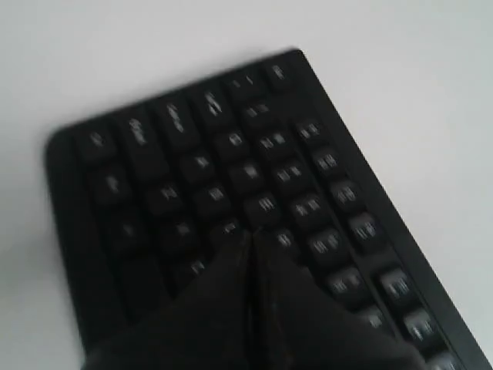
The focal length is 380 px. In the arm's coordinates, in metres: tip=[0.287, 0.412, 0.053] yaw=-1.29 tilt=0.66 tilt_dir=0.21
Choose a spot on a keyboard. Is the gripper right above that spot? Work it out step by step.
Keyboard: pixel (159, 179)
Going straight down, the gripper lands at: (239, 281)
Offset right in the picture: about -0.038 m
Offset up in the picture: about 0.044 m
Picture right, in the arm's axes = (cos(yaw), sin(yaw)) = (cos(-1.29), sin(-1.29)) = (0.277, -0.961)
Picture up, in the arm's axes = (-sin(yaw), cos(yaw)) = (0.961, 0.277)
Move = offset right * picture right + offset up * picture up = -0.038 * (0.277, -0.961) + 0.044 * (0.961, 0.277) = (0.032, 0.049) m
New position = tip + move = (0.287, 0.412) + (0.032, 0.049) = (0.319, 0.461) m
Distance to move = sqrt(0.032^2 + 0.049^2) = 0.059 m
Lined up (within 0.02 m)? 0.059 >= 0.02, so no
